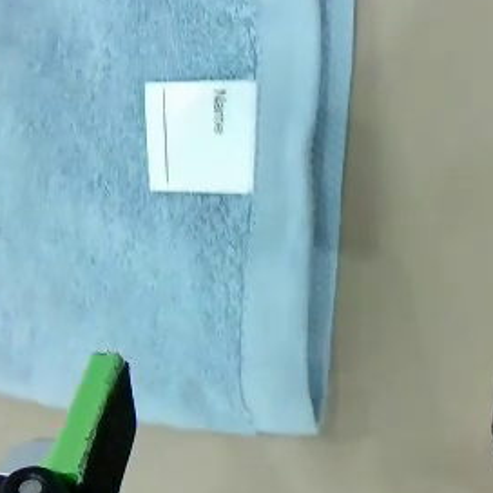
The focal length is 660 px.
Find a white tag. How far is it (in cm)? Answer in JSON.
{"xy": [200, 122], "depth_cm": 19.4}
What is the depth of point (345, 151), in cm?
19.3
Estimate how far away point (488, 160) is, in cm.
18.7
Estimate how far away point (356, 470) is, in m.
0.22
